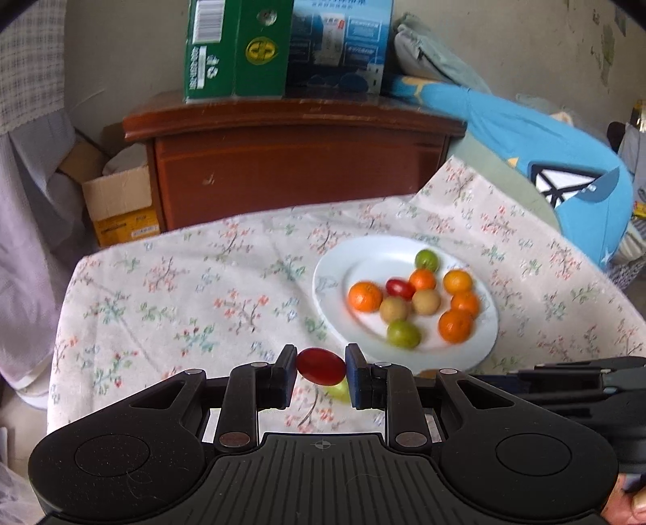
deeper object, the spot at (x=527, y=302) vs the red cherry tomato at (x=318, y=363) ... The spot at (x=527, y=302)
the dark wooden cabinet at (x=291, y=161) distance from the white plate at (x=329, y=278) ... 0.167 m
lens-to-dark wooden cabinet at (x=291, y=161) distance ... 0.365 m
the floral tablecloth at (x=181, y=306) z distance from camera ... 0.274 m
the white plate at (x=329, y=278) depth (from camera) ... 0.310 m
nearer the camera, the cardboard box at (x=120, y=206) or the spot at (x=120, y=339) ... The spot at (x=120, y=339)
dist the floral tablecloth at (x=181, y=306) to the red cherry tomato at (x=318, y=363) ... 0.191 m
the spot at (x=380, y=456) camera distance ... 0.055 m
